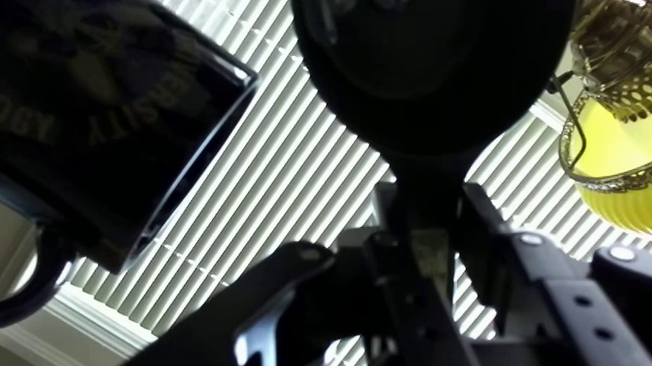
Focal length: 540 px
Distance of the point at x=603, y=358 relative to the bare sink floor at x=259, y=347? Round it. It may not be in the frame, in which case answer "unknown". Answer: unknown
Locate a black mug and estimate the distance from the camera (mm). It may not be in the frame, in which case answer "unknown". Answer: x=35, y=70, 138mm
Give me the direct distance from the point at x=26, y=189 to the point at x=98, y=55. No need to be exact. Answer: Roughly 44mm in a straight line.
